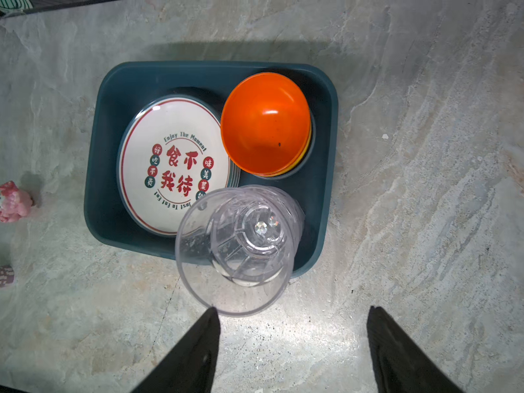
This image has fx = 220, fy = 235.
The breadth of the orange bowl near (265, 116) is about 11 cm.
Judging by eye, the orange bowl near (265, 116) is 29 cm from the camera.
